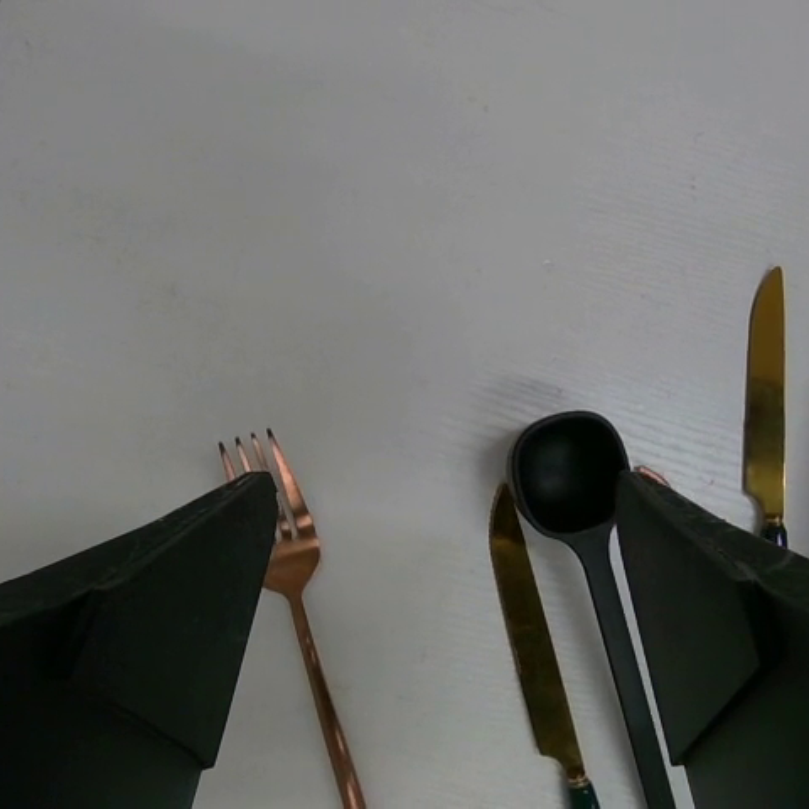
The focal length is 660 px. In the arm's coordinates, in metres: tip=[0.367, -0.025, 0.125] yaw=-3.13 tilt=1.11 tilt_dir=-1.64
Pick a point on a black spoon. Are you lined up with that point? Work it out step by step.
Black spoon: at (568, 459)
Going straight down, the gripper lands at: (409, 515)
Offset right in the image ~ 0.060 m
Offset up in the image ~ 0.020 m
Image right, in the arm's axes = (cos(yaw), sin(yaw)) = (cos(-3.13), sin(-3.13)) = (-1.000, -0.012)
Image up, in the arm's axes = (-sin(yaw), cos(yaw)) = (0.012, -1.000)
Move = offset right * image right + offset up * image up = 0.060 * (-1.000, -0.012) + 0.020 * (0.012, -1.000) = (-0.060, -0.021) m
New position = tip + move = (0.367, -0.025) + (-0.060, -0.021) = (0.307, -0.046) m
Length of the move = sqrt((-0.060)**2 + (-0.021)**2) = 0.064 m
Lined up (within 0.02 m)? 0.064 >= 0.02, so no
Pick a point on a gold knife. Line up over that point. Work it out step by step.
Gold knife: at (519, 597)
Going straight down, the gripper lands at: (409, 515)
Offset right in the image ~ 0.044 m
Offset up in the image ~ -0.033 m
Image right, in the arm's axes = (cos(yaw), sin(yaw)) = (cos(-3.13), sin(-3.13)) = (-1.000, -0.012)
Image up, in the arm's axes = (-sin(yaw), cos(yaw)) = (0.012, -1.000)
Move = offset right * image right + offset up * image up = 0.044 * (-1.000, -0.012) + (-0.033) * (0.012, -1.000) = (-0.044, 0.032) m
New position = tip + move = (0.367, -0.025) + (-0.044, 0.032) = (0.323, 0.007) m
Length of the move = sqrt((-0.044)**2 + 0.032**2) = 0.054 m
Already lined up (within 0.02 m)? 0.054 >= 0.02, so no
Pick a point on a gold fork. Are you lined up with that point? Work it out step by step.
Gold fork: at (295, 557)
Going straight down, the gripper lands at: (409, 515)
Offset right in the image ~ -0.043 m
Offset up in the image ~ -0.017 m
Image right, in the arm's axes = (cos(yaw), sin(yaw)) = (cos(-3.13), sin(-3.13)) = (-1.000, -0.012)
Image up, in the arm's axes = (-sin(yaw), cos(yaw)) = (0.012, -1.000)
Move = offset right * image right + offset up * image up = -0.043 * (-1.000, -0.012) + (-0.017) * (0.012, -1.000) = (0.043, 0.018) m
New position = tip + move = (0.367, -0.025) + (0.043, 0.018) = (0.410, -0.007) m
Length of the move = sqrt(0.043**2 + 0.018**2) = 0.047 m
Lined up (within 0.02 m)? 0.047 >= 0.02, so no
